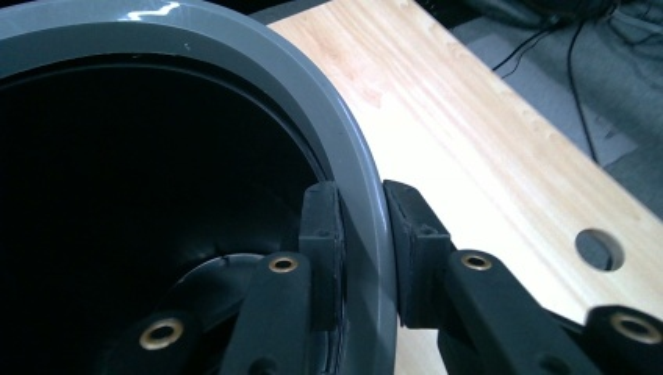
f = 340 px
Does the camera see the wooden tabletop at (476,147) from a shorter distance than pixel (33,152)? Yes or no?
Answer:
no
